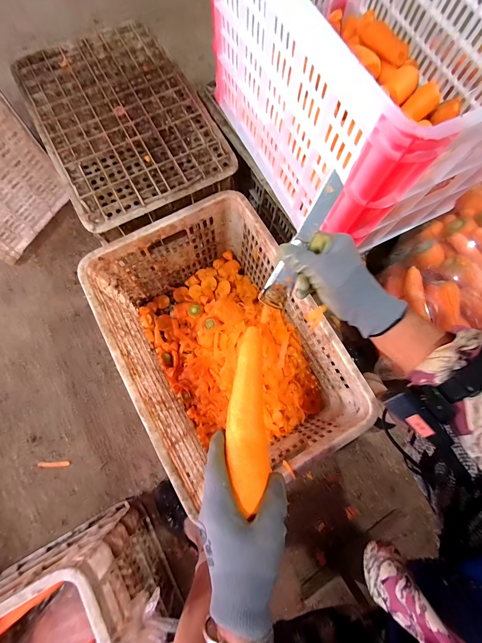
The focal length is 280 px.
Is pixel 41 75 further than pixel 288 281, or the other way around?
pixel 41 75

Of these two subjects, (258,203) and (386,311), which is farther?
(258,203)

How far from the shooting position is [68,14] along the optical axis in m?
1.014

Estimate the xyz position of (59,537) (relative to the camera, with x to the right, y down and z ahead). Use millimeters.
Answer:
(-417, 496, 640)

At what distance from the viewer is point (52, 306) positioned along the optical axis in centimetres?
77.5

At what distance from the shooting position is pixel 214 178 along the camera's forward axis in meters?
0.576

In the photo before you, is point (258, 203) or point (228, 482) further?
point (258, 203)

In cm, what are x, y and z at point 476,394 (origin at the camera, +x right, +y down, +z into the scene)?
(22.4, 6.9, 26.4)

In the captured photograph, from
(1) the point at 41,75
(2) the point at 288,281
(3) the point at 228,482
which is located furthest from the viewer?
(1) the point at 41,75

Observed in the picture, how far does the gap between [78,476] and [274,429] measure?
48.5 cm

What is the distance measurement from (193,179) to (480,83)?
511 mm

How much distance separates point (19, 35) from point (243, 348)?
1.453 metres

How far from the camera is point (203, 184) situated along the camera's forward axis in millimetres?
572

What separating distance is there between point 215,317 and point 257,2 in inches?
21.25

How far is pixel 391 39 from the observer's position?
1.657 feet

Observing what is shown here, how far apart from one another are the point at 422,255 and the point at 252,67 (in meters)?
0.512

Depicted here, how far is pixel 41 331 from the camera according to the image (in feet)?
2.458

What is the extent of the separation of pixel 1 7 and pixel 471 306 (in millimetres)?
1771

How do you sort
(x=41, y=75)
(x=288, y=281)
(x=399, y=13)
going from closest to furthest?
(x=288, y=281) → (x=399, y=13) → (x=41, y=75)

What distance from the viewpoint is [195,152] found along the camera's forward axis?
1.934ft

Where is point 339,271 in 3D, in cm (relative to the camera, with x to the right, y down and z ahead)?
(10.9, -5.6, 30.9)

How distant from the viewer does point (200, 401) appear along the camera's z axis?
66.9cm

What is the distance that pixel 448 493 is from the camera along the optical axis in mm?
346
